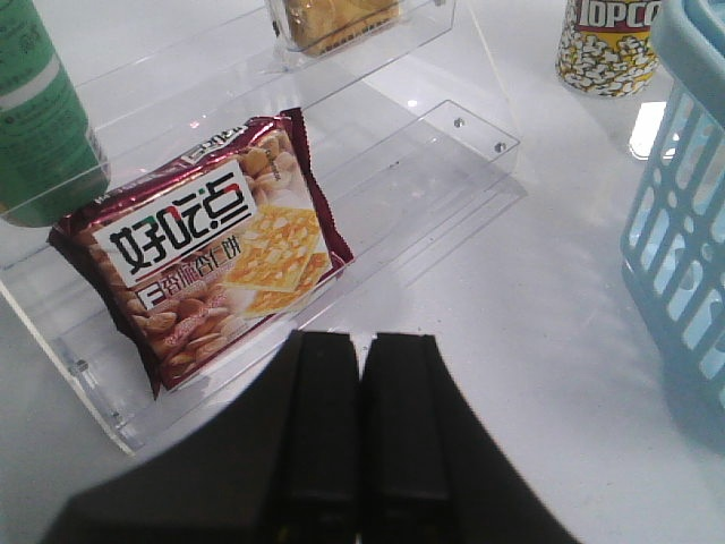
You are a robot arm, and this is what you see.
1. Which one is closer to the lens, point (64, 489) or point (48, 86), in this image?
point (48, 86)
2. How far into the scene is point (705, 477), counting from the camera? A rough figure will do.
~12 inches
3. Depth reading at point (639, 308)? A rough figure will do.
~15 inches
4. Let me know whether point (287, 299) is farther from the camera than 7.7 inches. Write 1 for yes and 0 for no.
1
5. I want to know how far point (668, 228) is from the camera. A rough figure will do.
~13 inches
